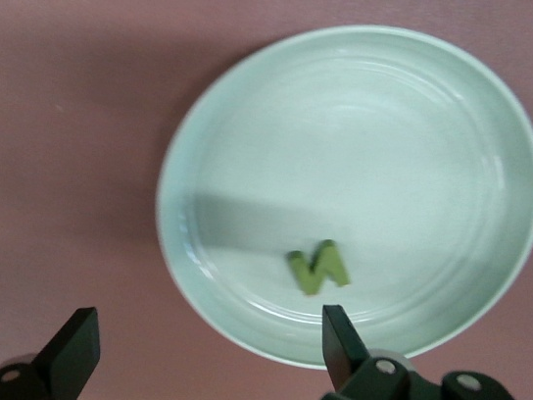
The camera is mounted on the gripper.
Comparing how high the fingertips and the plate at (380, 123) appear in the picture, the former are lower.
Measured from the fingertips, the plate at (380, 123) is 129 mm away.
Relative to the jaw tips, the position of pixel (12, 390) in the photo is lower.
